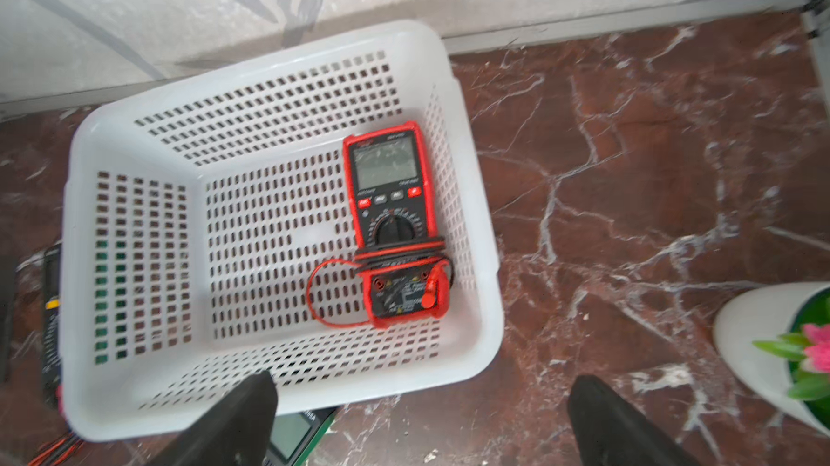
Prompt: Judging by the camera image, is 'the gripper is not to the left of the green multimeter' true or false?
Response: true

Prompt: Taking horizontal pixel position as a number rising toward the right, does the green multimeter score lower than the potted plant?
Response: yes

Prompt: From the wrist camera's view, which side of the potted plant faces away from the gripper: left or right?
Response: right

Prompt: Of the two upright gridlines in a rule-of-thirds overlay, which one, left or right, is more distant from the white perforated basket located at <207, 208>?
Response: right

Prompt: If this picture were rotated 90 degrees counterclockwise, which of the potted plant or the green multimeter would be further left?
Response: the potted plant

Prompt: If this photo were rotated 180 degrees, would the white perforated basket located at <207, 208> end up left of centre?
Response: no

